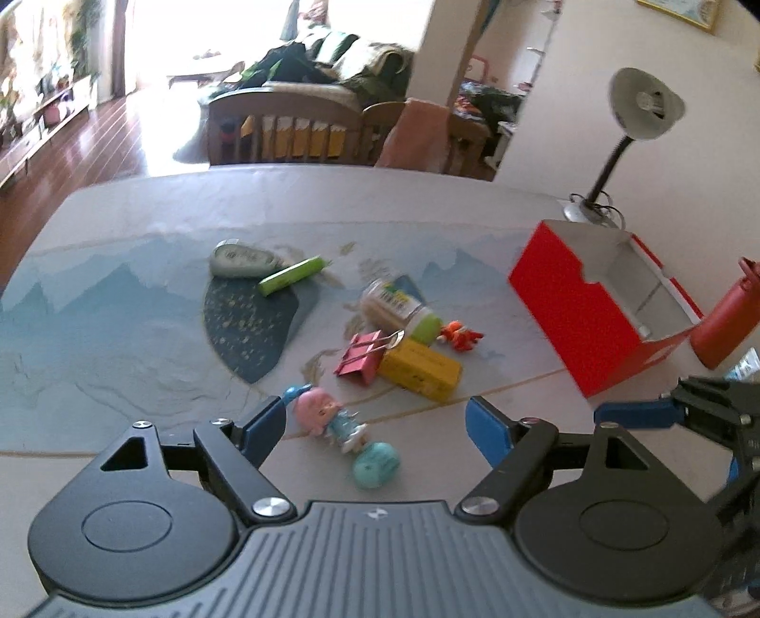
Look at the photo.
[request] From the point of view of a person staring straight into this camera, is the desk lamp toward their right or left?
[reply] left
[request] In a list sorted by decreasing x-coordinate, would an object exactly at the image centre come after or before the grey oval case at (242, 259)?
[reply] before
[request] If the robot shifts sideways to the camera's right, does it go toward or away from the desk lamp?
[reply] toward
